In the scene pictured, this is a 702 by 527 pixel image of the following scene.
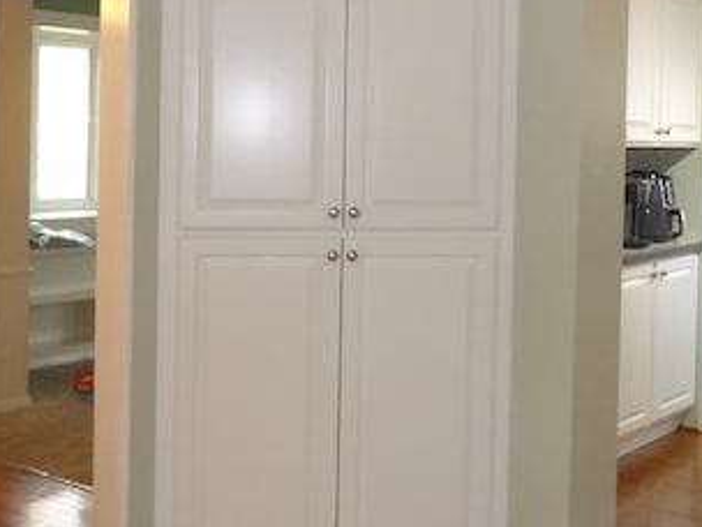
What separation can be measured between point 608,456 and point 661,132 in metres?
1.98

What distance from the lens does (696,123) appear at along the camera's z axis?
16.9 feet

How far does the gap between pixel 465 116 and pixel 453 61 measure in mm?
165

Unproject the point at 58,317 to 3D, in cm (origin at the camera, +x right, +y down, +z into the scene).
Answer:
(-168, 30, 675)

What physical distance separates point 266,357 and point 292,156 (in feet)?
1.89

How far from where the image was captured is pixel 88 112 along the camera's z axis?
708 cm

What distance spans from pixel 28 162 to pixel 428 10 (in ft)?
10.5

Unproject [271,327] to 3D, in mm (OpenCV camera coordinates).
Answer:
(-220, 177, 3211)

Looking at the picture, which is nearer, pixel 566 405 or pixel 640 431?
pixel 566 405

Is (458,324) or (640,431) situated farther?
(640,431)

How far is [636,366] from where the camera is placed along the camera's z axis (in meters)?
4.79

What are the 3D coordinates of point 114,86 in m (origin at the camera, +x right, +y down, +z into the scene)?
(-0.64, -0.48, 3.06)

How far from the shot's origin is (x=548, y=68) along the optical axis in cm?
313

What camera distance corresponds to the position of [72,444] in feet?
17.0

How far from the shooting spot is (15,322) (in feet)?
18.7

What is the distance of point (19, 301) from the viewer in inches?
226

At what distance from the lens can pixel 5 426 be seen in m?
5.52

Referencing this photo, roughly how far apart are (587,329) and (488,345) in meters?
0.30

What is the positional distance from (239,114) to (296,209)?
0.31m

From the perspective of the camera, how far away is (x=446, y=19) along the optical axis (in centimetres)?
313

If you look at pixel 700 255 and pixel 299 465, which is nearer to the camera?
pixel 299 465
